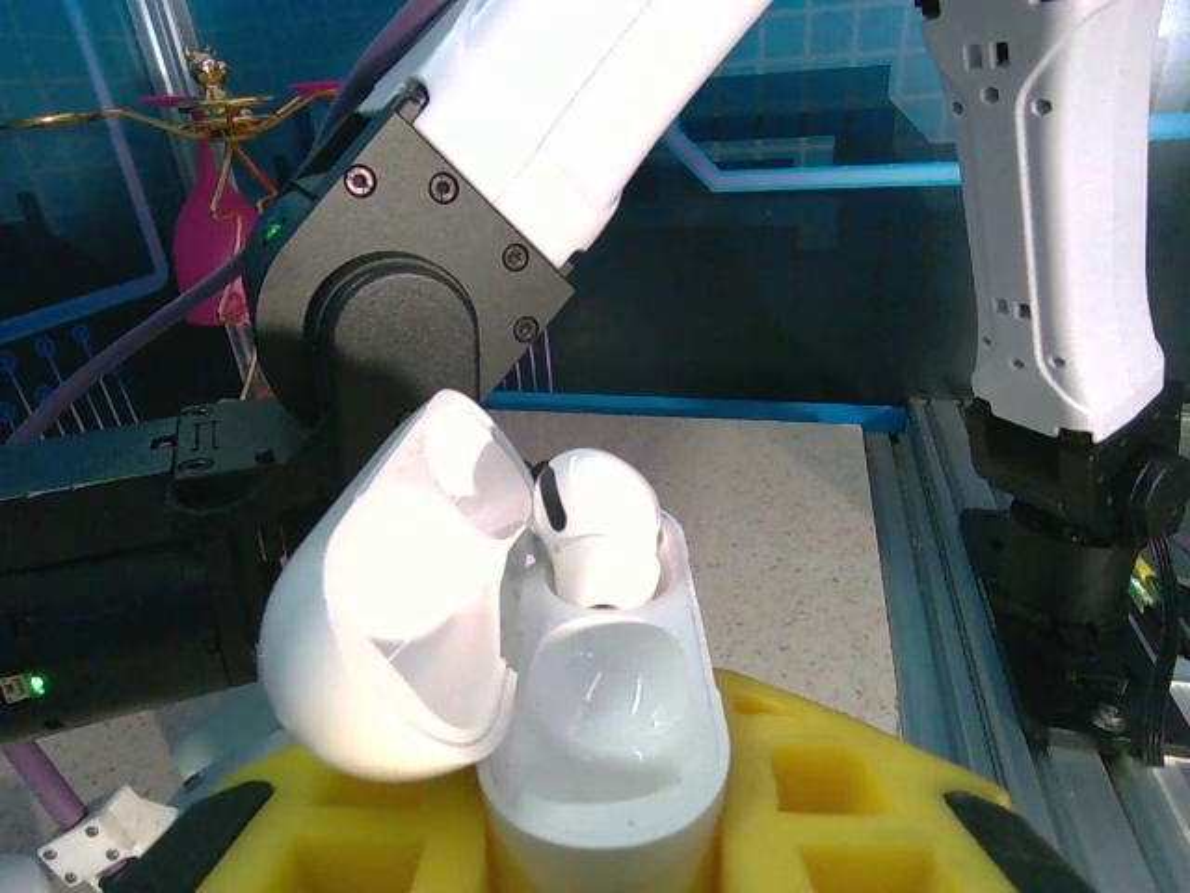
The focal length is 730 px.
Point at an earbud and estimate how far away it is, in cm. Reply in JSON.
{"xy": [597, 512], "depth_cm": 8.3}
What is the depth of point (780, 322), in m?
0.698
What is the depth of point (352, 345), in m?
0.143
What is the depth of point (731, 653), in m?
0.407
